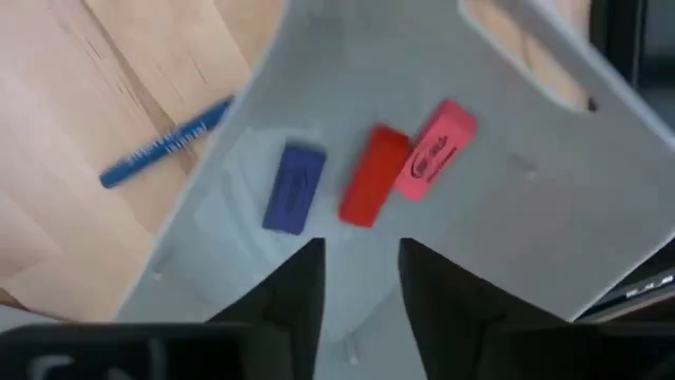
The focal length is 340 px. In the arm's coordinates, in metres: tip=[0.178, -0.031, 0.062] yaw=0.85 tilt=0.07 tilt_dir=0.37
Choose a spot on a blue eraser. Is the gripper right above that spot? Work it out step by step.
Blue eraser: at (293, 187)
Going straight down, the gripper lands at: (348, 175)
Offset right in the image ~ -0.027 m
Offset up in the image ~ -0.004 m
Image right, in the arm's axes = (cos(yaw), sin(yaw)) = (cos(0.85), sin(0.85)) = (0.660, 0.751)
Image up, in the arm's axes = (-sin(yaw), cos(yaw)) = (-0.751, 0.660)
Move = offset right * image right + offset up * image up = -0.027 * (0.660, 0.751) + (-0.004) * (-0.751, 0.660) = (-0.015, -0.023) m
Goal = tip + move = (0.178, -0.031) + (-0.015, -0.023) = (0.163, -0.054) m
Distance to move = sqrt((-0.015)**2 + (-0.023)**2) = 0.027 m
Lined up (within 0.02 m)? 0.027 >= 0.02, so no
